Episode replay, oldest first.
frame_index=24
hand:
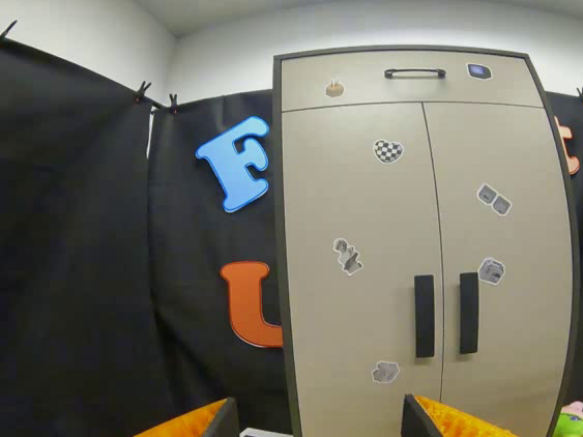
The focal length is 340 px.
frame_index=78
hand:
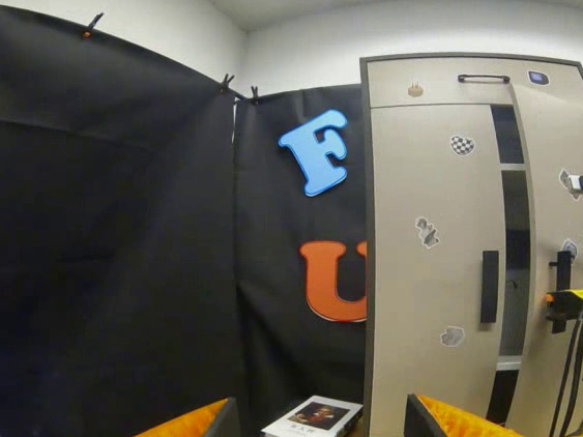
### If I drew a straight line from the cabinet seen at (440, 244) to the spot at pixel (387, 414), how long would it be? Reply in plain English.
The distance from the cabinet seen at (440, 244) to the spot at pixel (387, 414) is 416 mm.

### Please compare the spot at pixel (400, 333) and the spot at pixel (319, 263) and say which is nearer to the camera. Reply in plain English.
Depth-wise, of the spot at pixel (400, 333) and the spot at pixel (319, 263), the nearer is the spot at pixel (400, 333).

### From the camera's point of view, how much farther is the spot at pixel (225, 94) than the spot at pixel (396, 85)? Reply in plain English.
Taking the spot at pixel (396, 85) as the reference, the spot at pixel (225, 94) is farther away by 549 mm.

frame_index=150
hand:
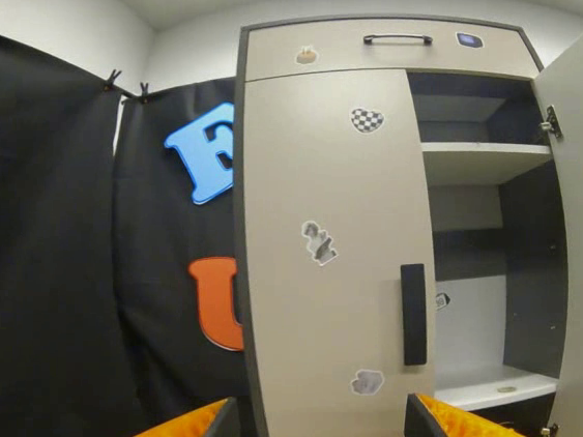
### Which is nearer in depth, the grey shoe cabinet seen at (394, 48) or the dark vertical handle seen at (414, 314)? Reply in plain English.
Of the grey shoe cabinet seen at (394, 48) and the dark vertical handle seen at (414, 314), the shallower in depth is the dark vertical handle.

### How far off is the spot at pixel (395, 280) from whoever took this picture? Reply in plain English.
The distance from the camera to the spot at pixel (395, 280) is 402 mm.

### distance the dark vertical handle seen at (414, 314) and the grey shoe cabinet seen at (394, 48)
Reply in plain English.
Going straight from the dark vertical handle seen at (414, 314) to the grey shoe cabinet seen at (394, 48) covers 468 mm.

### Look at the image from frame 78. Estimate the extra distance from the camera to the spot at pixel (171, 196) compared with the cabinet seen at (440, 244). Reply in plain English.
The camera's distance to the spot at pixel (171, 196) is greater than its distance to the cabinet seen at (440, 244) by 398 mm.

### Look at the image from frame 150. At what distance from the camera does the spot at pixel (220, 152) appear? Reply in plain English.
In camera coordinates, the spot at pixel (220, 152) has a depth of 977 mm.

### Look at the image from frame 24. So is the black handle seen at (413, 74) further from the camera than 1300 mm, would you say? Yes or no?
No.

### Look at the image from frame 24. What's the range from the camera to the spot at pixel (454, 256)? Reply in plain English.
The spot at pixel (454, 256) appears at a camera distance of 477 mm.

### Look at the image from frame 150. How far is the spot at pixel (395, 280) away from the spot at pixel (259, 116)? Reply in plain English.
The real-world distance between the spot at pixel (395, 280) and the spot at pixel (259, 116) is approximately 323 mm.

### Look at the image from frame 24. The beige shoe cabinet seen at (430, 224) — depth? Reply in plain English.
The beige shoe cabinet seen at (430, 224) is at a depth of 492 mm.

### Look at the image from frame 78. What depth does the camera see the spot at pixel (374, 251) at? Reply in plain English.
From where the picture was taken, the spot at pixel (374, 251) is about 594 mm away.

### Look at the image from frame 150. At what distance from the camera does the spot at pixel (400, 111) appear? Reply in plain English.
From the lens, the spot at pixel (400, 111) is about 443 mm away.

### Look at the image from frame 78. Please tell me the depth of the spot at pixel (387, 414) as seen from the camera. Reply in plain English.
The distance between the lens and the spot at pixel (387, 414) is 551 mm.

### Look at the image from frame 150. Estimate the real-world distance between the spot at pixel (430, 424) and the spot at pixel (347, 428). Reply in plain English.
A string stretched from the spot at pixel (430, 424) to the spot at pixel (347, 428) would measure 367 mm.

